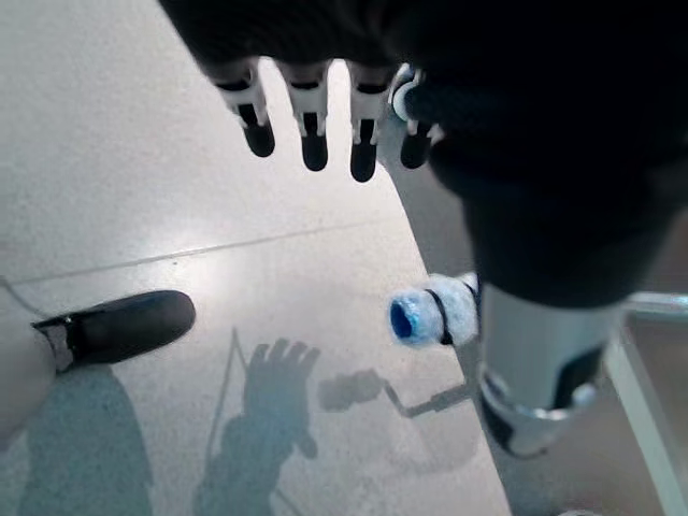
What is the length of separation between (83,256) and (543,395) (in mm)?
565

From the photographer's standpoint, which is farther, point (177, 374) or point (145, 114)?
point (145, 114)

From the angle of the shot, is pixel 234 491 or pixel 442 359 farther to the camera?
pixel 442 359

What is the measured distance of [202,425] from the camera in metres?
0.437

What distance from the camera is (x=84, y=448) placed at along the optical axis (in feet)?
1.286

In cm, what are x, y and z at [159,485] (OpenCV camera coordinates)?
(-22.8, 25.1, 40.1)

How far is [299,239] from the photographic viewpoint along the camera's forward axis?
22.52 inches

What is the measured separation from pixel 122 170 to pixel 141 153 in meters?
0.042

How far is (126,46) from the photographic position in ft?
1.947

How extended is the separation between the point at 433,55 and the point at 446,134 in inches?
0.63

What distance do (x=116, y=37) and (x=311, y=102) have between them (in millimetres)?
702

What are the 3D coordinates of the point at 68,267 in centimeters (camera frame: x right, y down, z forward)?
(-38.4, -1.2, 45.6)

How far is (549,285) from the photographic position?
7.7cm

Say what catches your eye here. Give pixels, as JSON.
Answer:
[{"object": "paint roller", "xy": [432, 316]}]

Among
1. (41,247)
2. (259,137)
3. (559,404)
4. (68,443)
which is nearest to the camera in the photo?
(559,404)

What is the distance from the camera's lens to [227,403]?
0.454 metres

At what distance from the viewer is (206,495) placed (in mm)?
410

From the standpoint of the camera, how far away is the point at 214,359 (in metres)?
0.469
